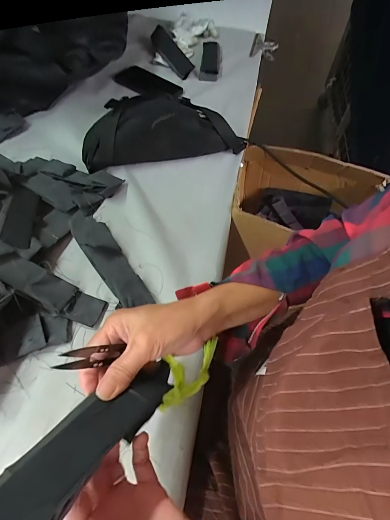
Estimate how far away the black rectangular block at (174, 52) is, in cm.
75.7
